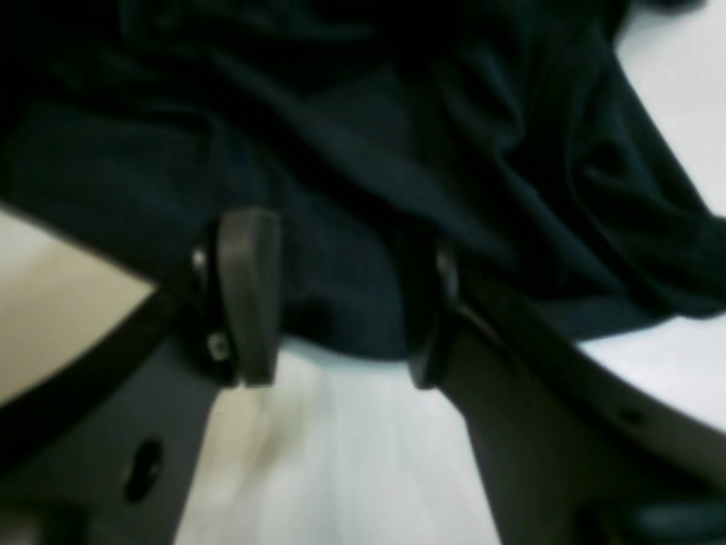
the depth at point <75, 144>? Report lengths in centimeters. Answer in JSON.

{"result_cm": 15.1}

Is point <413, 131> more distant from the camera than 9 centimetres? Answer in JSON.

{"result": true}

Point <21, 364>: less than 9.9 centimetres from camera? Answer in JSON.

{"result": false}

